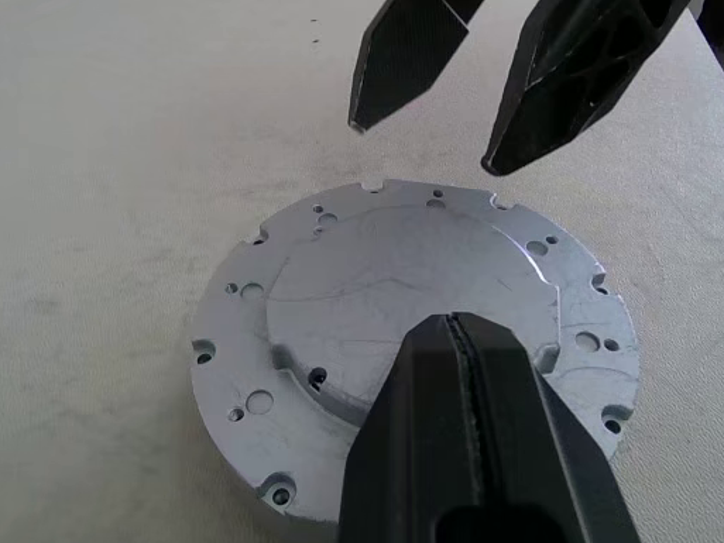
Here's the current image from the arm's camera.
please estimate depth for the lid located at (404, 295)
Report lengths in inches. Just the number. 4.6
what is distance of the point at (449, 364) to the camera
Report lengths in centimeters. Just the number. 7.3
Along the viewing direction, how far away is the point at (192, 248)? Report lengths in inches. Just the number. 7.2
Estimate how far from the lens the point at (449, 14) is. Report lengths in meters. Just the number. 0.166
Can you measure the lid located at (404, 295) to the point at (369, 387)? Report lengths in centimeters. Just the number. 2.4
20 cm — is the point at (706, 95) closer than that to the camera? nope
